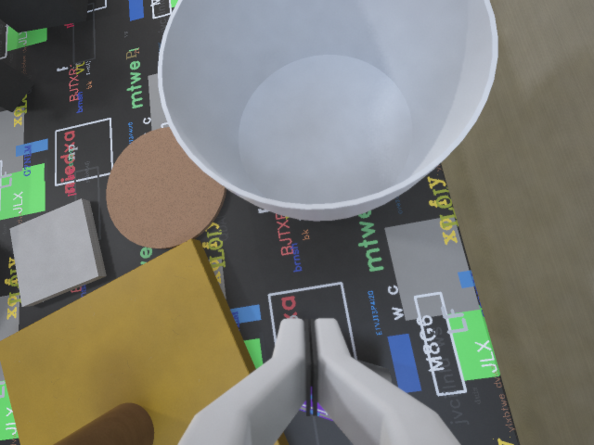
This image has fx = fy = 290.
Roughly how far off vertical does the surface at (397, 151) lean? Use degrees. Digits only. 90
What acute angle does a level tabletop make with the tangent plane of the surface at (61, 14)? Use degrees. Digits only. 90
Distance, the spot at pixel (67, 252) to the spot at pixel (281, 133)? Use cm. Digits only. 18
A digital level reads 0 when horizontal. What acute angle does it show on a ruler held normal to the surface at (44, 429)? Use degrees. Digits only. 90
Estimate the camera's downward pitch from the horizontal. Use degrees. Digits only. 78
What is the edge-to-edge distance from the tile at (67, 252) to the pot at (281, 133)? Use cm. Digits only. 12
